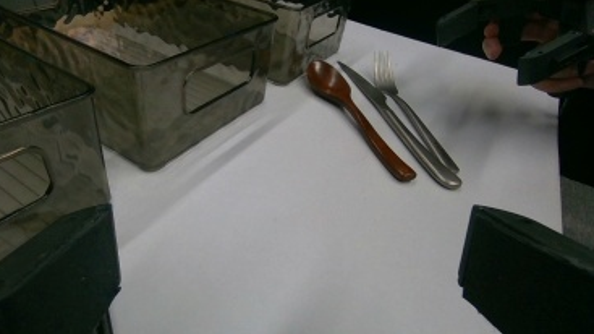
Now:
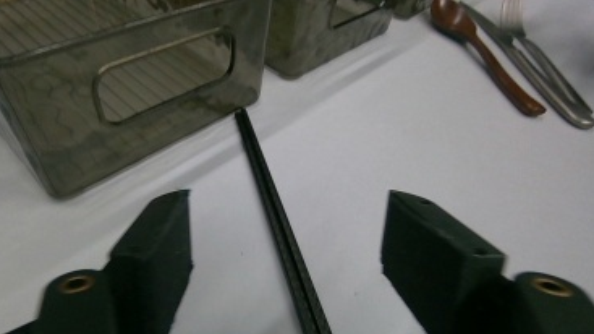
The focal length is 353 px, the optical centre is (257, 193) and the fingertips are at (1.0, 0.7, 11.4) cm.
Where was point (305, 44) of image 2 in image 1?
[158, 135]
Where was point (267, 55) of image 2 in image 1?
[121, 147]
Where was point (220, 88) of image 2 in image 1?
[47, 204]
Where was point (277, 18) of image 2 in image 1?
[120, 107]
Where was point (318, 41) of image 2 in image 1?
[175, 128]
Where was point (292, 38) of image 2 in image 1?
[140, 131]
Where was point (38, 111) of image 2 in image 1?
out of view
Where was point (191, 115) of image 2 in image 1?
[19, 236]
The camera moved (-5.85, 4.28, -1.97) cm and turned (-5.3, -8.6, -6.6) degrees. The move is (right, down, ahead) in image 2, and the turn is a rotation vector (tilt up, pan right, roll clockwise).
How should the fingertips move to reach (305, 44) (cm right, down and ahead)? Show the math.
Same point in image 1: (158, 135)
Lens distortion: small
With the camera's turn undone = (158, 135) rotated by (5.3, 8.6, 6.6) degrees = (221, 95)
Parallax in x = 221 - 305 = -84 px
Pixels from centre = 221 - 257 = -36 px
Depth = (focal length * move right - pixels from centre * move ahead) / parallax = (353 * (-5.85) - (-36) * (-1.97)) / (-84) = (-2065.05 - 70.92) / (-84) = -2135.97 / (-84) = 25.4 cm
Right of the camera = (x - centre x) * depth / focal length = (305 - 257) * 25.4 / 353 = 3.5 cm
Down from the camera = (y - centre y) * depth / focal length = (44 - 193) * 25.4 / 353 = -10.7 cm
Offset = (right, down, depth) - fingertips = (3.5, -10.7, 25.4) - (1.0, 0.7, 11.4) = (2.5, -11.4, 14.0) cm
Between the fingers? no
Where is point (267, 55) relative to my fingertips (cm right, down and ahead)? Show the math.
Same point in image 1: (121, 147)
Lens distortion: small
With the camera's turn undone = (121, 147) rotated by (5.3, 8.6, 6.6) degrees = (185, 104)
Parallax in x = 185 - 267 = -82 px
Pixels from centre = 185 - 257 = -72 px
Depth = (focal length * move right - pixels from centre * move ahead) / parallax = (353 * (-5.85) - (-72) * (-1.97)) / (-82) = (-2065.05 - 141.84) / (-82) = -2206.89 / (-82) = 26.9 cm
Right of the camera = (x - centre x) * depth / focal length = (267 - 257) * 26.9 / 353 = 0.8 cm
Down from the camera = (y - centre y) * depth / focal length = (55 - 193) * 26.9 / 353 = -10.5 cm
Offset = (right, down, depth) - fingertips = (0.8, -10.5, 26.9) - (1.0, 0.7, 11.4) = (-0.2, -11.2, 15.5) cm
Between the fingers? no
